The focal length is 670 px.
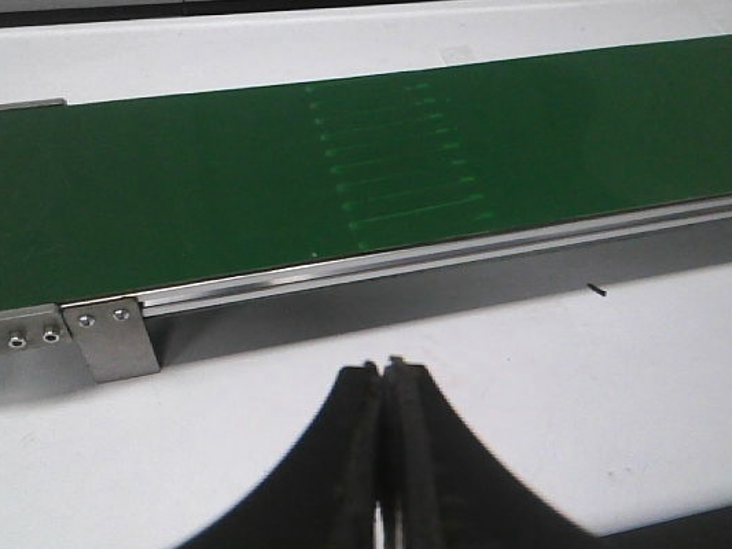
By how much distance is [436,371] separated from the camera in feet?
1.286

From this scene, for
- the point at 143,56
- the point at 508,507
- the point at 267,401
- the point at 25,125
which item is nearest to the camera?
the point at 508,507

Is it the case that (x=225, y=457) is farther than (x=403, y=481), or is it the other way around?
(x=225, y=457)

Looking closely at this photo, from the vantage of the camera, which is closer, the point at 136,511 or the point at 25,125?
the point at 136,511

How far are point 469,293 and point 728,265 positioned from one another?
18.3 centimetres

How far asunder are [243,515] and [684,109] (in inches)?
17.85

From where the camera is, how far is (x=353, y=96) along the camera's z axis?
0.433 meters

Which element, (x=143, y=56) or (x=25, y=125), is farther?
(x=143, y=56)

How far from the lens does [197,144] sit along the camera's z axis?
39.8 cm

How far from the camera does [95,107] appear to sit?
41.2 cm

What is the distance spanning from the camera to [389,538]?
0.346 ft

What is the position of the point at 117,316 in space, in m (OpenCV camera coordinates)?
(-0.121, 0.020, 0.335)

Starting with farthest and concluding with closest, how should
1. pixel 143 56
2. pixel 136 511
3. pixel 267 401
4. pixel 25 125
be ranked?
pixel 143 56
pixel 25 125
pixel 267 401
pixel 136 511

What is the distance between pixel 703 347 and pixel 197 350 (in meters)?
0.304

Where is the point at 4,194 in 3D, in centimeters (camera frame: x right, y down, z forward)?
(-19.3, -4.3, 36.6)

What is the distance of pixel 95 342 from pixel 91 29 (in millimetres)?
350

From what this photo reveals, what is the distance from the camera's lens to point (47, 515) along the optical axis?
333 millimetres

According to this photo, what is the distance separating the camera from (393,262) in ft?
1.189

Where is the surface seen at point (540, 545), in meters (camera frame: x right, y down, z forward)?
(0.017, 0.026, 0.067)

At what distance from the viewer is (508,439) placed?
368mm

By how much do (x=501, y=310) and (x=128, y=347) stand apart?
0.219 metres

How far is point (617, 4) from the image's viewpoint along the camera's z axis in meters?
0.658

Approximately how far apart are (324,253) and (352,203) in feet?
0.126
